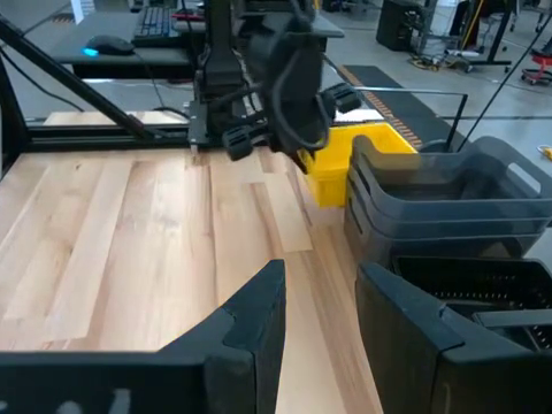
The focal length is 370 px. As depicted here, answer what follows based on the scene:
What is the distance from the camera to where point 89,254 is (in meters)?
0.493

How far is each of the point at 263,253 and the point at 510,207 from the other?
0.299 m

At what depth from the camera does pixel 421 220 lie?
1.134 ft

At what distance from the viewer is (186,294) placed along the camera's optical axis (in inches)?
17.62

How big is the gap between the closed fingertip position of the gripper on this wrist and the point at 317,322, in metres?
0.340

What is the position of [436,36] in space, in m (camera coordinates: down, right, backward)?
(-1.827, 1.716, -3.911)

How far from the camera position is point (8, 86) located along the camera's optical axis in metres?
0.627

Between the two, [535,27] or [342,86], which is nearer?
[342,86]

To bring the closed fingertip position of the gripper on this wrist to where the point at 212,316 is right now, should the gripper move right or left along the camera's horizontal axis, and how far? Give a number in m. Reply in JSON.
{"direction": "left", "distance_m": 0.027}

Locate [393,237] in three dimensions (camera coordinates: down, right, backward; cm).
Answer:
(3.0, 11.4, -35.7)

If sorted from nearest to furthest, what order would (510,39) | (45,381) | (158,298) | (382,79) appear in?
(45,381) → (158,298) → (382,79) → (510,39)

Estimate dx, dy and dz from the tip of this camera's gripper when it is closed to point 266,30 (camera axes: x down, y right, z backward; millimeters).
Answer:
(-187, -24, -245)

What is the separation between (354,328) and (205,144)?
17.74 inches

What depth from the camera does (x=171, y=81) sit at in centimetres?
100.5

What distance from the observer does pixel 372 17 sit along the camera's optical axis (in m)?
5.401

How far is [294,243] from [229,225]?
101mm

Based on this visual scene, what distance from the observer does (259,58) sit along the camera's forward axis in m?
0.357

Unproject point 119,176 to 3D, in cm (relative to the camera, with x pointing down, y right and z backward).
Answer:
(-5.2, -26.6, -64.2)

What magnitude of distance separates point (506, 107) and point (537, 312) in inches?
147.54

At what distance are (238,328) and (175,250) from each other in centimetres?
46.2

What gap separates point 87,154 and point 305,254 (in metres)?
0.450

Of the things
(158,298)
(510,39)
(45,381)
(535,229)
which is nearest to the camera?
(45,381)

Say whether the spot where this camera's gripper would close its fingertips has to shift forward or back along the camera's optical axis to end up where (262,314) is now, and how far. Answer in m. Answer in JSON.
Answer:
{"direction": "back", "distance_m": 0.038}

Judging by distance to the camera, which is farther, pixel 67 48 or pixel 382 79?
pixel 382 79

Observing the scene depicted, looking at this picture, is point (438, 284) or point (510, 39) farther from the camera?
point (510, 39)

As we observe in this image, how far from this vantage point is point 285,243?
0.533 m

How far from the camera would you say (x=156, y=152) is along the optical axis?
71.4 cm
